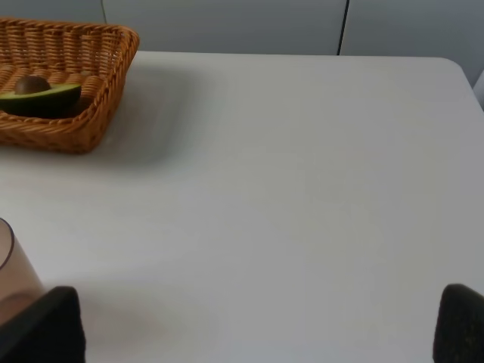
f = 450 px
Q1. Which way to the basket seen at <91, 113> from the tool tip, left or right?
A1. left

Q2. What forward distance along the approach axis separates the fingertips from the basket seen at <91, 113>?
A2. roughly 36.4 centimeters

